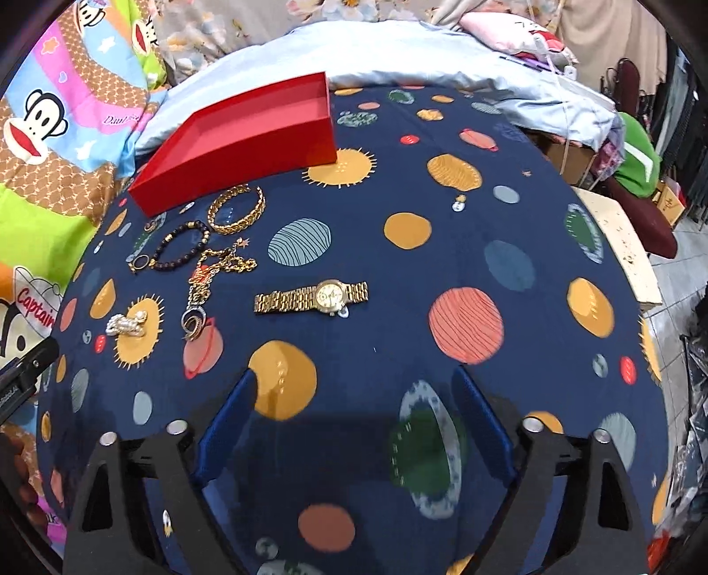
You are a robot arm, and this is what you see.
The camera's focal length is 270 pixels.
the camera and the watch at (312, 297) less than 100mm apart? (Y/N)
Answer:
N
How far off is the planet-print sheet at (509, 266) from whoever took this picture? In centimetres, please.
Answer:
~17.1cm
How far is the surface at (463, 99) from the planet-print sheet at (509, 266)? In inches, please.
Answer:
~13.9in
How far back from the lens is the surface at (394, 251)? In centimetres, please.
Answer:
~18.7cm
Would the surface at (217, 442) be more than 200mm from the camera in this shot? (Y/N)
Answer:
N
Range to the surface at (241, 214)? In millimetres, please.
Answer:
~227mm
